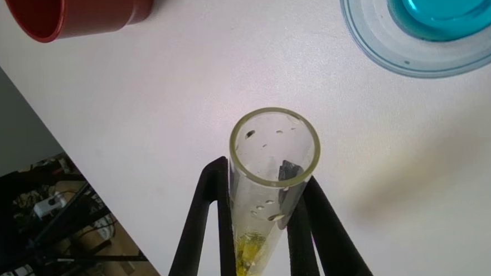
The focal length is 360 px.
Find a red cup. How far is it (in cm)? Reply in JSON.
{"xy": [100, 6], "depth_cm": 25.7}
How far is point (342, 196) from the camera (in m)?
0.271
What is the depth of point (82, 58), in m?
0.395
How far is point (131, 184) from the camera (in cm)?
43.3
